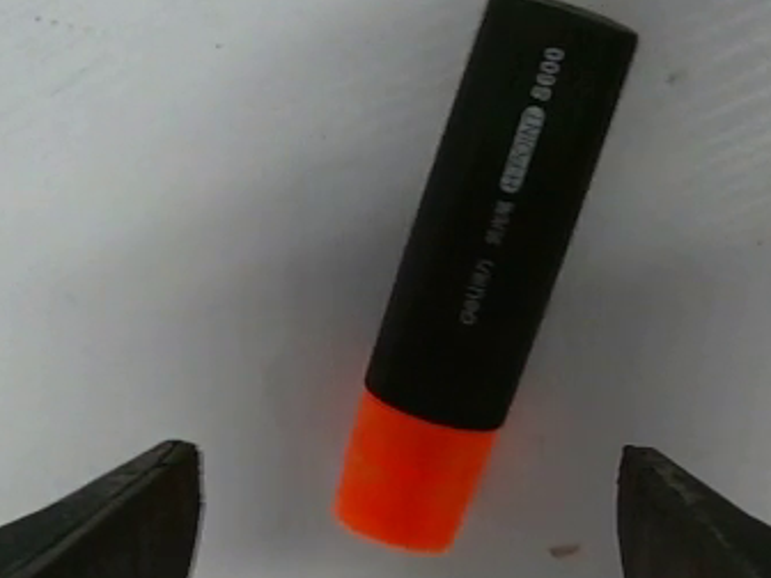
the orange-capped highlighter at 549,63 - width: 1.0 inches
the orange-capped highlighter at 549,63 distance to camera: 5.3 inches
